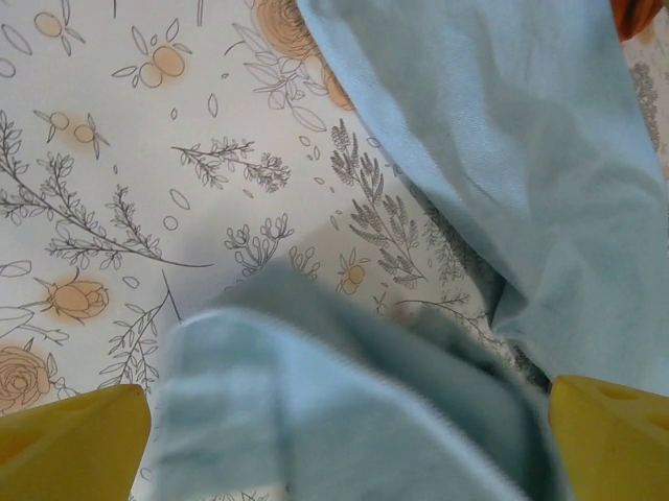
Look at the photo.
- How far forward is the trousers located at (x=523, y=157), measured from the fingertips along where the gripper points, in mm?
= 222
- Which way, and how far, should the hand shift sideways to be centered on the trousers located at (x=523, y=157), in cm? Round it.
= right 13
